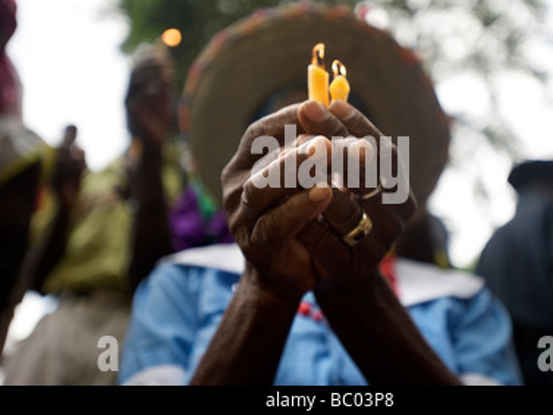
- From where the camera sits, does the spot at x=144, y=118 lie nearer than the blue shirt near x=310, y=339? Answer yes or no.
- no
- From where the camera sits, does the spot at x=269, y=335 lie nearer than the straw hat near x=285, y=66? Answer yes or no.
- yes
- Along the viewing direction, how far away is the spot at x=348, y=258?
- Its depth is about 1.070 meters.
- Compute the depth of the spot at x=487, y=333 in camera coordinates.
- The spot at x=487, y=333 sits about 1.453 meters away.
